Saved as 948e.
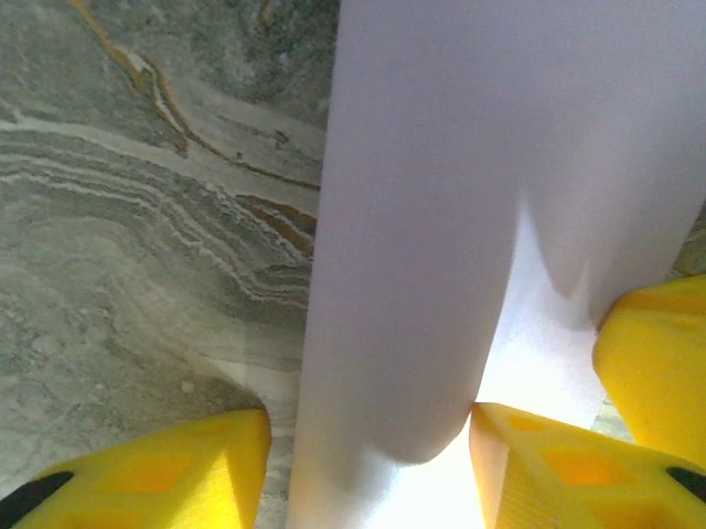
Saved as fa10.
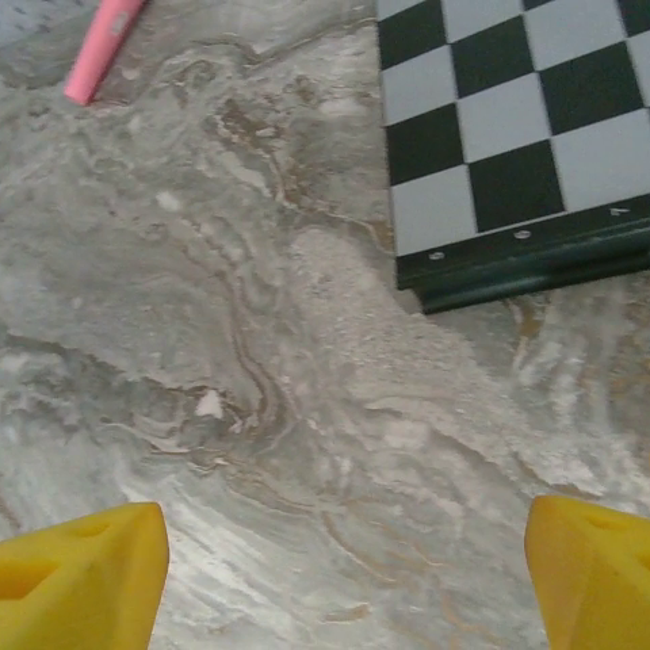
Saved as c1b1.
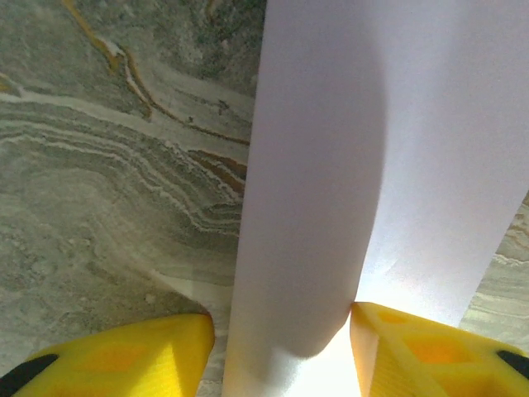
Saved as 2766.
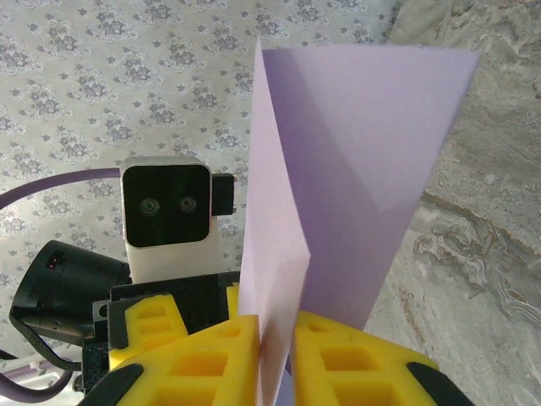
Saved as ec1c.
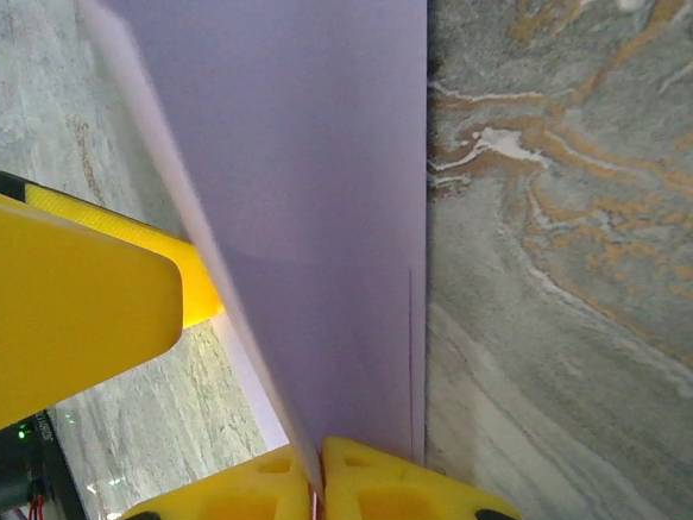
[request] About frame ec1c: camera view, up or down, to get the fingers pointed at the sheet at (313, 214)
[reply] Up.
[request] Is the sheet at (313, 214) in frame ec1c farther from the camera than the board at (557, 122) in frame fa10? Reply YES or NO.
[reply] NO.
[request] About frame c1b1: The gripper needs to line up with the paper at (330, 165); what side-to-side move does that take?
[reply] Right: 0.5 in.
